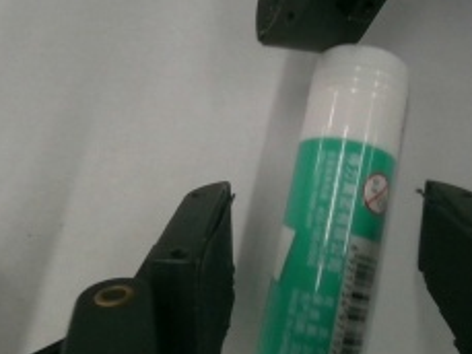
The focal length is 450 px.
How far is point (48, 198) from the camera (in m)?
0.13
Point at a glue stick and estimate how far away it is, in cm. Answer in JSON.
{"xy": [320, 295], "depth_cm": 9.1}
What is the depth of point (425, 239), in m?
0.09
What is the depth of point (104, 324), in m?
0.06
